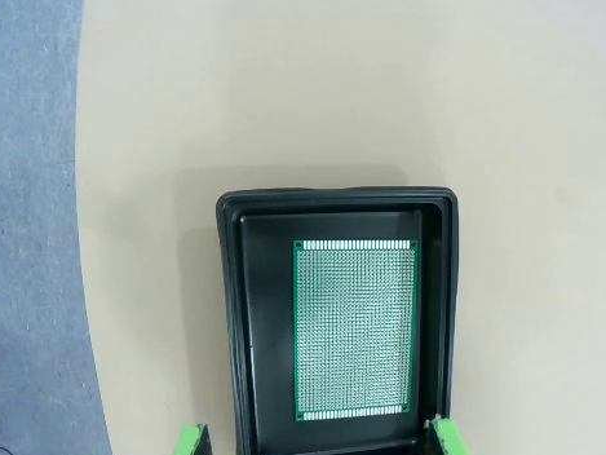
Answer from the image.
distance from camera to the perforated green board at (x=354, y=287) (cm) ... 29.1
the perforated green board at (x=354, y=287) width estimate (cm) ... 7.8
